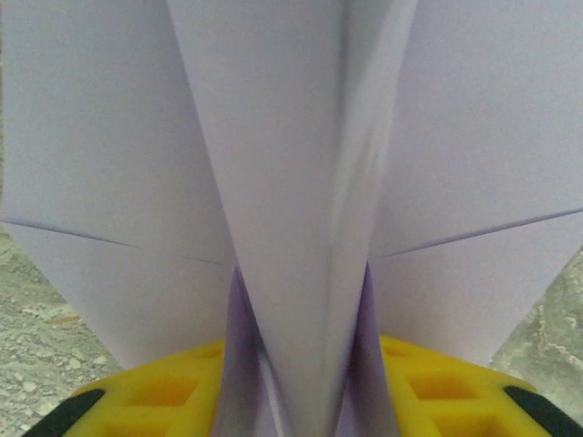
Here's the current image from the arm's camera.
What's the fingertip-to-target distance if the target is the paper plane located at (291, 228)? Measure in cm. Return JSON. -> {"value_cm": 4.1}
